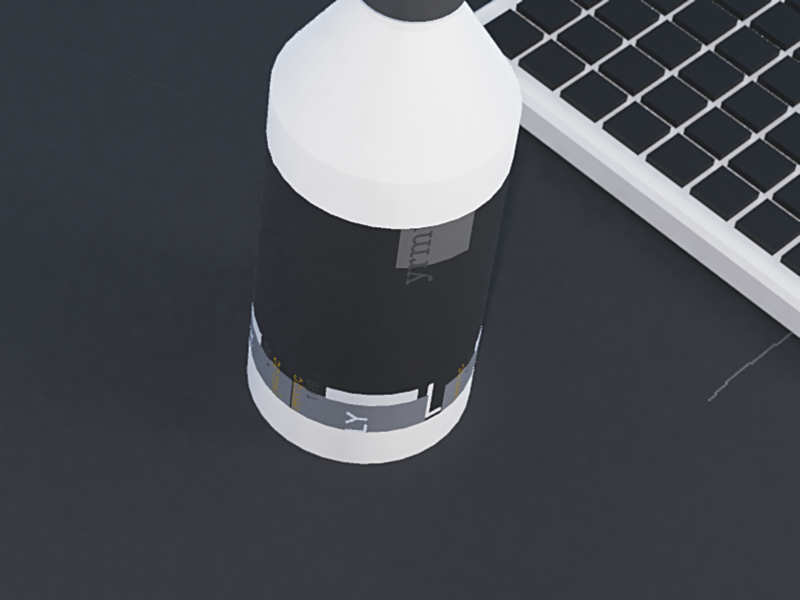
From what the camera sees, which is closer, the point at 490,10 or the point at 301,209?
the point at 301,209

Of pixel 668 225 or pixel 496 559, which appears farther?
pixel 668 225

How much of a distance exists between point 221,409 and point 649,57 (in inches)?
7.90

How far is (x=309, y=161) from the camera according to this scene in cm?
67.7

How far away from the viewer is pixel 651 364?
797 millimetres

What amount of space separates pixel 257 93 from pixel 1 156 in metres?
0.09

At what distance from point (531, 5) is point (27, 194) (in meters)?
0.18

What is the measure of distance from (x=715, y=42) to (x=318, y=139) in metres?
0.24

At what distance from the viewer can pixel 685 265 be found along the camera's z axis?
0.83 meters

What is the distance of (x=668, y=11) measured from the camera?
0.88 metres

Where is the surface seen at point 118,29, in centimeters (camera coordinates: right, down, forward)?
(-9.5, -9.1, 87.1)

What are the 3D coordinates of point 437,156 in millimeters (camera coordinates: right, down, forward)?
(10, -37, 670)

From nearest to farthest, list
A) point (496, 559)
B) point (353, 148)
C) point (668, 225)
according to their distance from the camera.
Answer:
1. point (353, 148)
2. point (496, 559)
3. point (668, 225)

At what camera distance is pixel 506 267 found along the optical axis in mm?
818

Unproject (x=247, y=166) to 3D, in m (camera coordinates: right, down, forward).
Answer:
(-0.049, -0.043, 0.836)

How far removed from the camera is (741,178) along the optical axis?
0.83m

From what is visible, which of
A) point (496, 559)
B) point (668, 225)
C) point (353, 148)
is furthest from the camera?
point (668, 225)

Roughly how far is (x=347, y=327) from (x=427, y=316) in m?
0.02

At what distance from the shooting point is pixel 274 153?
69.3cm

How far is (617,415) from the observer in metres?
0.78

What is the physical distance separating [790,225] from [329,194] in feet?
0.65

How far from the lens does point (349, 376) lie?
2.400ft
